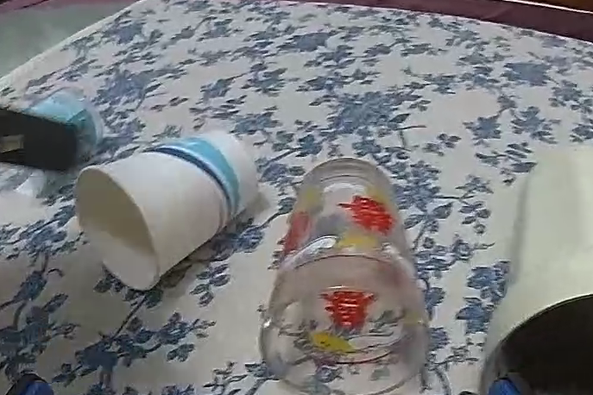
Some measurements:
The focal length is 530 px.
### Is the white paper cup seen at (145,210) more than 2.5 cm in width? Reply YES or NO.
YES

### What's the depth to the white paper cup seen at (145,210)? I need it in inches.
9.6 in

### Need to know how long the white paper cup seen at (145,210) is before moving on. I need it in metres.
0.098 m

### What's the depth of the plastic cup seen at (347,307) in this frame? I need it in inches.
10.0 in

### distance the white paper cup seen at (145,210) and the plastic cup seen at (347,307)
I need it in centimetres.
10.7 cm

